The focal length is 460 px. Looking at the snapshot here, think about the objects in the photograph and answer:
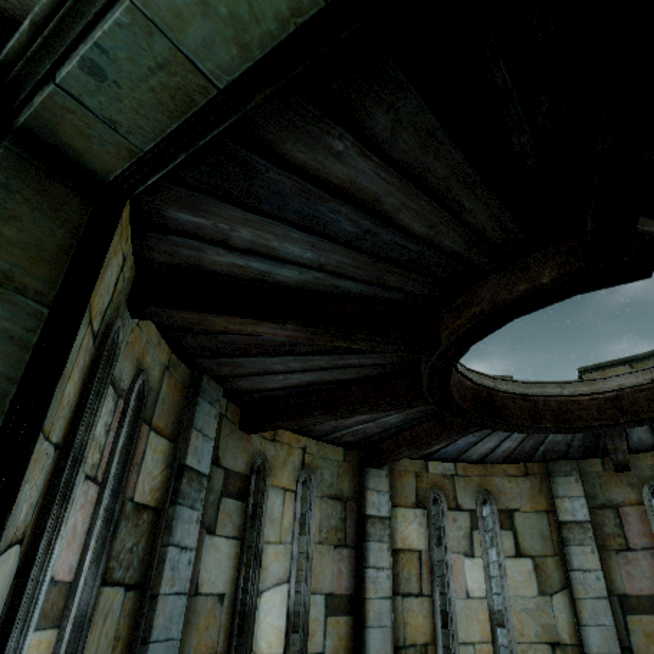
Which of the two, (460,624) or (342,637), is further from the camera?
(460,624)

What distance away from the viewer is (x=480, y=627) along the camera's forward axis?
6.84m

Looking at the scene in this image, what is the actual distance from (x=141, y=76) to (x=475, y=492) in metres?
7.94

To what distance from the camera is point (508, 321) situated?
11.4 feet

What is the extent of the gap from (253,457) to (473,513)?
13.4 ft

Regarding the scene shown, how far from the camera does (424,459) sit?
796cm

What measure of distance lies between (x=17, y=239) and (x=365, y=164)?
5.70 ft

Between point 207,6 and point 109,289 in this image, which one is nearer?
point 207,6

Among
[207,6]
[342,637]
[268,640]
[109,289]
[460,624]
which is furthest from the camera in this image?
[460,624]

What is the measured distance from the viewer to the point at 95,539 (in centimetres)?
353

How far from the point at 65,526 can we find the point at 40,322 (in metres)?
1.62

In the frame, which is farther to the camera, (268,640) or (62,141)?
(268,640)

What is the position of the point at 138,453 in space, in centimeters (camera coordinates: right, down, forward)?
(-160, 110, 414)

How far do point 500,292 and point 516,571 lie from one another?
601 centimetres

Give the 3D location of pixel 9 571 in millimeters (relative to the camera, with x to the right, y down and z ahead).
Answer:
(-1426, 1111, 2217)

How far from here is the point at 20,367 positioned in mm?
1748

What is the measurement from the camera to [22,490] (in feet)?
6.98

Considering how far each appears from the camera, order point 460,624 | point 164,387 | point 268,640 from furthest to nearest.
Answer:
1. point 460,624
2. point 268,640
3. point 164,387

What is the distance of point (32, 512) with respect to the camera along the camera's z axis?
2.39 m

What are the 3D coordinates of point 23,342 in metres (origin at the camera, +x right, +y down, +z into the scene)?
(-1.09, 0.06, 1.78)

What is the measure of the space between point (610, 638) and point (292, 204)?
7.74m

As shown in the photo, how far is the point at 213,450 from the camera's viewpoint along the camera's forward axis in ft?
17.9

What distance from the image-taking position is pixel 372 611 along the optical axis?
6442 mm
